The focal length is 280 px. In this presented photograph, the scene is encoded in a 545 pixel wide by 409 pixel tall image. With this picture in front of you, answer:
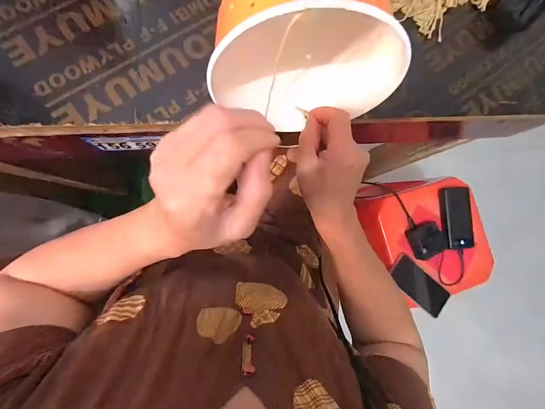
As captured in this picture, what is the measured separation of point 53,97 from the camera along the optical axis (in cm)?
28.5

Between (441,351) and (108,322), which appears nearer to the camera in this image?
(108,322)

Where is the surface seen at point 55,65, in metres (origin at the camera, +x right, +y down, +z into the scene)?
(-0.222, -0.142, 0.286)

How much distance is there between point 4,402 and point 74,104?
0.26 metres

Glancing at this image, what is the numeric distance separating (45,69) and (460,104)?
47.7 cm

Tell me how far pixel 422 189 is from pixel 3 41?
82.4 cm

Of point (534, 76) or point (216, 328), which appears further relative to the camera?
point (534, 76)

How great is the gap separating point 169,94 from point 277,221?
0.29 m

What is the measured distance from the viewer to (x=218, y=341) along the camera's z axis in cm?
24.5

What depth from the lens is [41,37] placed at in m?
0.29

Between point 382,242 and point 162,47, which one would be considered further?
point 382,242

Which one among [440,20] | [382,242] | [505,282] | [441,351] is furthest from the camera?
[441,351]

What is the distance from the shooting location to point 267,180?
0.18 meters

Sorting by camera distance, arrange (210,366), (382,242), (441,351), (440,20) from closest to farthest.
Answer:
(210,366) → (440,20) → (382,242) → (441,351)

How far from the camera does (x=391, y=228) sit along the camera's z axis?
0.71 meters

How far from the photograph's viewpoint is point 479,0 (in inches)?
14.48

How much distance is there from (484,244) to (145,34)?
35.66 inches

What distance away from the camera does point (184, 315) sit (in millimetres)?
253

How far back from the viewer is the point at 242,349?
0.25m

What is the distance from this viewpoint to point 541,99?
1.253 ft

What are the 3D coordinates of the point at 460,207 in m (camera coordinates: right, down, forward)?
(0.485, 0.007, 0.722)

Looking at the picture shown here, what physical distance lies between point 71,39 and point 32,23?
3.9 cm

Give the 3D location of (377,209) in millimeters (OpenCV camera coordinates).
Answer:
(268, 12, 713)
